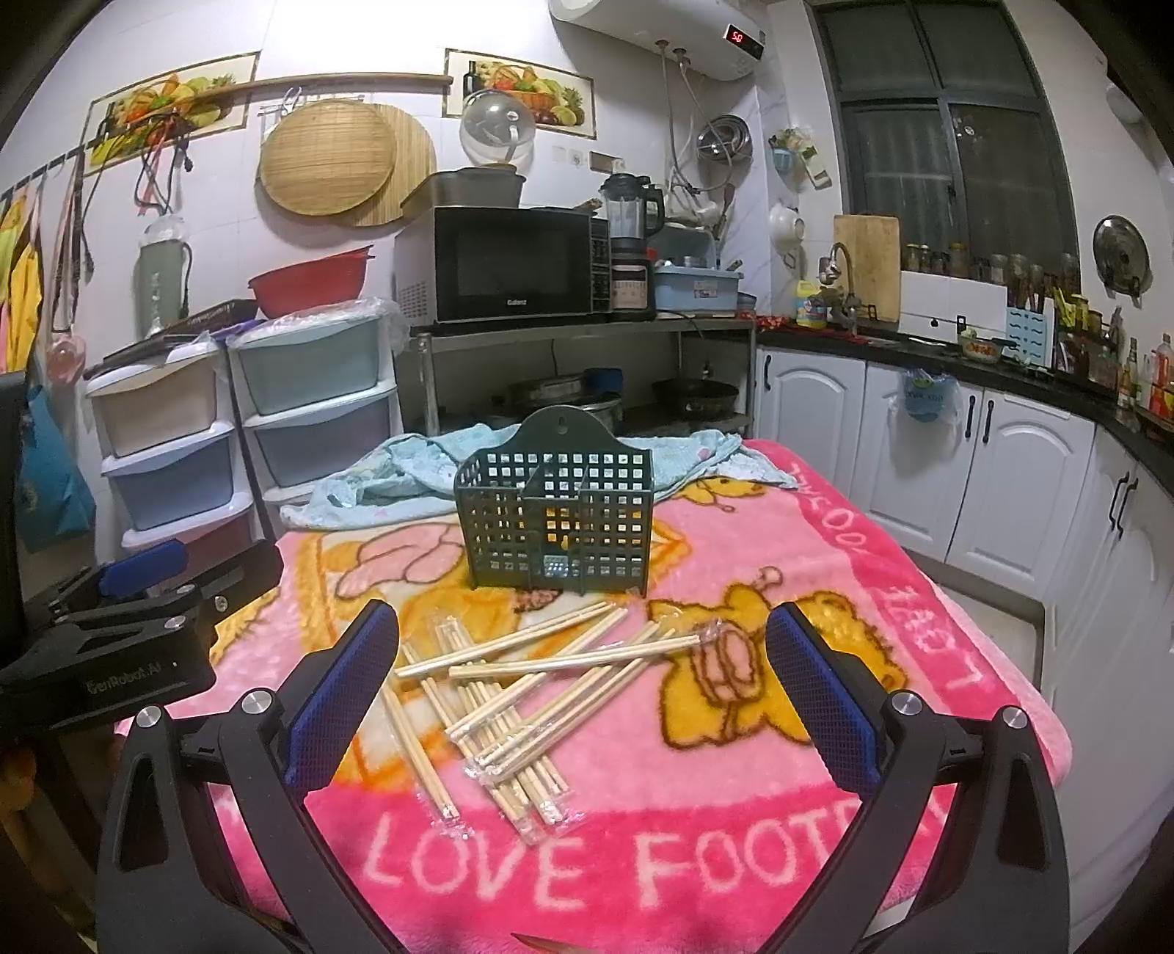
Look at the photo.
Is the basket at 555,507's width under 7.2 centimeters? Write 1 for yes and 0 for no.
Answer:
0
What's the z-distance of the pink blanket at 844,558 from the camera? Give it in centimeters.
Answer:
around 42.2 centimeters
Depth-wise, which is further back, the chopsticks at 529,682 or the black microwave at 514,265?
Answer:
the black microwave
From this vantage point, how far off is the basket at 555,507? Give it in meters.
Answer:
around 0.389 meters
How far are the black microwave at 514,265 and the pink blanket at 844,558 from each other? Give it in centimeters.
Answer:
around 85.7 centimeters
